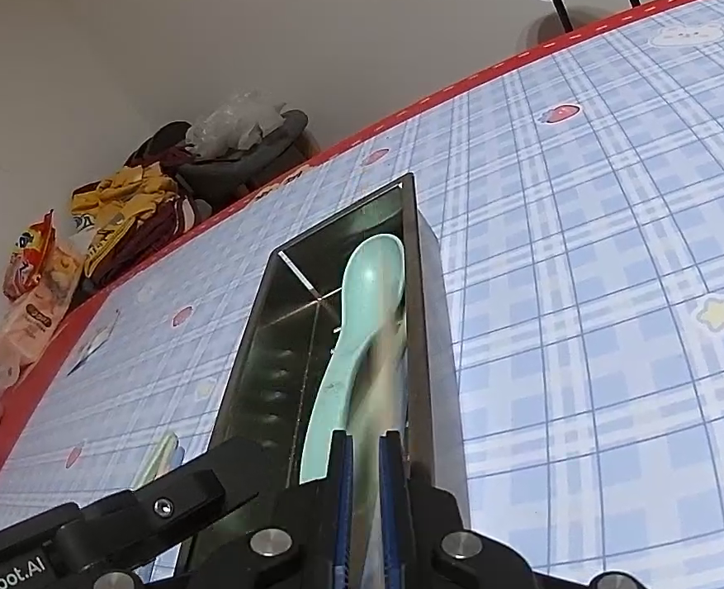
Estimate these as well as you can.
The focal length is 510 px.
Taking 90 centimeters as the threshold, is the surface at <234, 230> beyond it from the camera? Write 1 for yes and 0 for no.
0

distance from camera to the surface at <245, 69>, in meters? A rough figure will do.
1.21 meters.

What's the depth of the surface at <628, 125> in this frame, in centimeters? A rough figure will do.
The depth is 25 centimeters.

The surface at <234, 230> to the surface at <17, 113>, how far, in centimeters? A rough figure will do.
Around 91 centimeters, point to point.

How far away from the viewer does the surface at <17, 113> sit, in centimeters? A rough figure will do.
98 centimeters.

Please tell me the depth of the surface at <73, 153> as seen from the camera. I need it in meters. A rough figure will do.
I'd estimate 1.10 meters.

